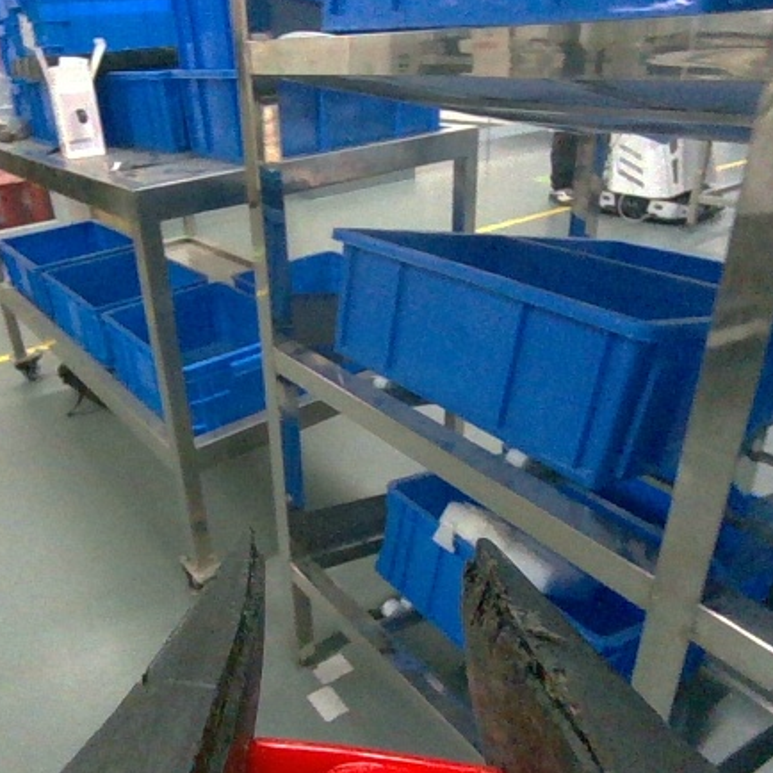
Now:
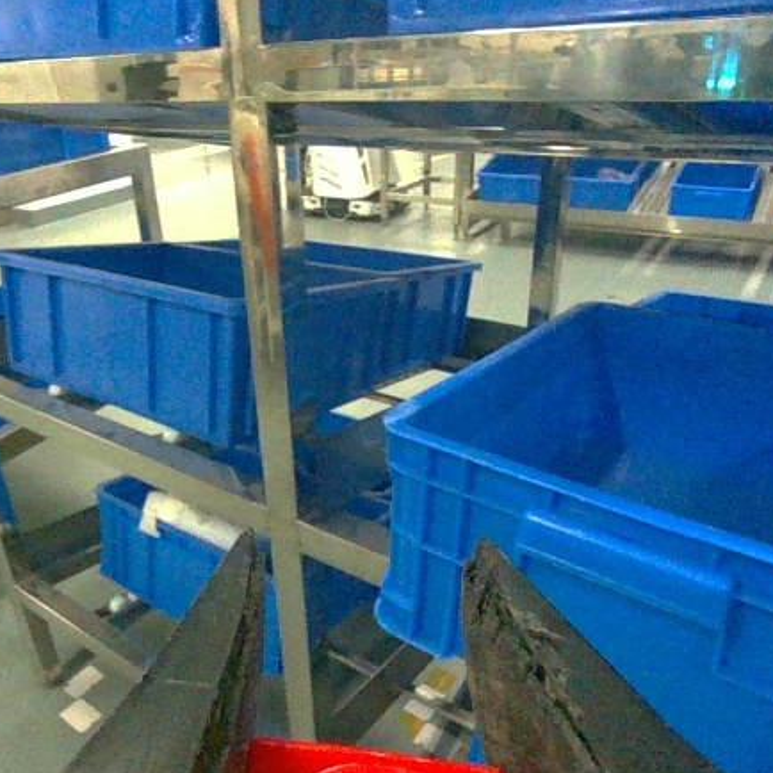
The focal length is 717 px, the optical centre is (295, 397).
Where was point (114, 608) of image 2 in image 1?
[388, 611]
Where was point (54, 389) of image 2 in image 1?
[380, 380]
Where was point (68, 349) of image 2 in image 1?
[407, 343]
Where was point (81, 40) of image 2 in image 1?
[520, 5]
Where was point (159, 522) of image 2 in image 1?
[456, 537]
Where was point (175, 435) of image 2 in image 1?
[523, 459]
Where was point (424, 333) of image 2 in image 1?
out of view
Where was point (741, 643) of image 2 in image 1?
out of view
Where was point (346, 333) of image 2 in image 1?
hidden
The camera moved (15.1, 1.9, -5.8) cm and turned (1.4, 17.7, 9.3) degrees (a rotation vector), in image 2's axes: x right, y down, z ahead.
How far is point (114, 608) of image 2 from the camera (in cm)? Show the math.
Same point in image 1: (388, 611)
Lens distortion: small
With the camera's turn undone = (388, 611) rotated by (-1.4, -17.7, -9.3) degrees = (201, 630)
Disparity in x = 201 - 114 = 87 px
Pixels from centre = 201 - 295 = -94 px
Depth = (focal length · move right - pixels from centre · move ahead) / disparity = (717 · 15.1 - (-94) · (-5.8)) / 87 = (10826.7 - 545.2) / 87 = 10281.5 / 87 = 118.2 cm
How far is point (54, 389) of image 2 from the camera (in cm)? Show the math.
Same point in image 1: (380, 380)
Lens distortion: small
With the camera's turn undone = (380, 380) rotated by (-1.4, -17.7, -9.3) degrees = (155, 402)
Disparity in x = 155 - 54 = 101 px
Pixels from centre = 155 - 295 = -140 px
Depth = (focal length · move right - pixels from centre · move ahead) / disparity = (717 · 15.1 - (-140) · (-5.8)) / 101 = (10826.7 - 812) / 101 = 10014.7 / 101 = 99.2 cm
